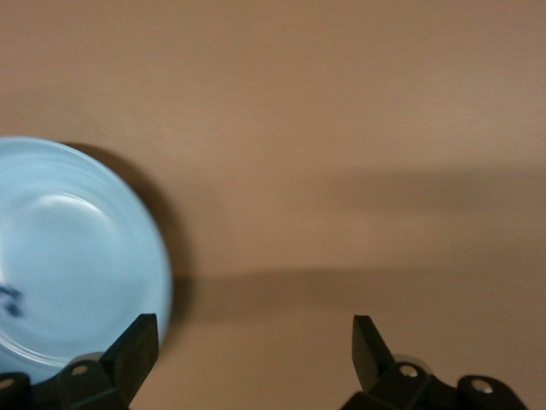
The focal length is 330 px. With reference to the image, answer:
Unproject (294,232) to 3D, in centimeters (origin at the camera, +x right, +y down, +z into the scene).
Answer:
(1.4, 1.8, 24.5)

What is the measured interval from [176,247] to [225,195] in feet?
0.183

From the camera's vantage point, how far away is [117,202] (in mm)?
242

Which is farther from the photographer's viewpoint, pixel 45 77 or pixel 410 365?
pixel 45 77

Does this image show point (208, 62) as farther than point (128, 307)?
No

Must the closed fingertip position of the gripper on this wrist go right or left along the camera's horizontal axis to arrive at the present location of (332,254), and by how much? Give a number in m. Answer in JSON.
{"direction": "right", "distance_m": 0.052}

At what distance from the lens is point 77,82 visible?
24.0 cm

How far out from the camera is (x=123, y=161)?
0.805ft

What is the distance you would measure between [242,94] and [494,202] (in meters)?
0.195

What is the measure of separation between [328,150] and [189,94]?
0.107 m

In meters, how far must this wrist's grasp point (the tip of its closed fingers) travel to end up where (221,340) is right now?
0.109

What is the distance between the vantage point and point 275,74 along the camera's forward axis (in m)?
0.231

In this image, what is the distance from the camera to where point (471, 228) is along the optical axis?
237 millimetres

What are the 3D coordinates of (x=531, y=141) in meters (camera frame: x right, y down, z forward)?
(0.177, -0.047, 0.227)

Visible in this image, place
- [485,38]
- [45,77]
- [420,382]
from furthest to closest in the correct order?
[45,77]
[485,38]
[420,382]

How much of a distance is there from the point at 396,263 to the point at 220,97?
176 millimetres

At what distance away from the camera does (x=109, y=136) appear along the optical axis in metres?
0.244

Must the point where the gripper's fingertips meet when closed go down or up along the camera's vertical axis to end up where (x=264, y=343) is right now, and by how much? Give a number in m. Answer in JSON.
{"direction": "down", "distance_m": 0.043}

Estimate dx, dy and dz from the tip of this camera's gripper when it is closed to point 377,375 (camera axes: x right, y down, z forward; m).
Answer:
(0.046, -0.004, -0.050)

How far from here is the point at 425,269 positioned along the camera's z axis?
24.3cm

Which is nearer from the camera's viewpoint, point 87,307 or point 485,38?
point 485,38

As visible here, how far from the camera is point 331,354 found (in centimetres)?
25.6

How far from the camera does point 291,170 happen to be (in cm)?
23.9

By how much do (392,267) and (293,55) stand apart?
16.7cm

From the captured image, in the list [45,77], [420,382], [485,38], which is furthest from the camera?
[45,77]

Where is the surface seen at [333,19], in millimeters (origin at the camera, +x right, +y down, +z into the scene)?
(40, -129, 223)

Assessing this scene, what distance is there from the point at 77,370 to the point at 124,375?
0.020 m
